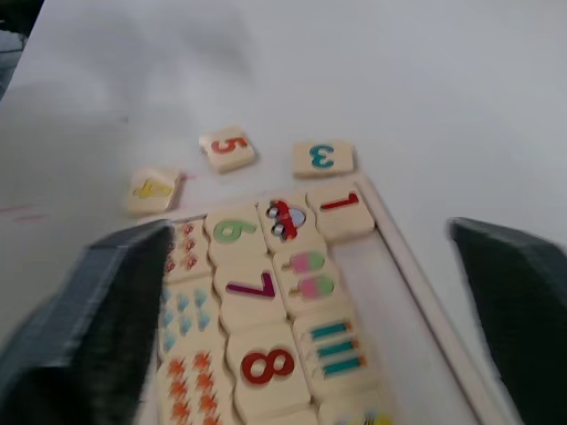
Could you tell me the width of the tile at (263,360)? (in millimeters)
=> 25
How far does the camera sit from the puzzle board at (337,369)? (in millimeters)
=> 166
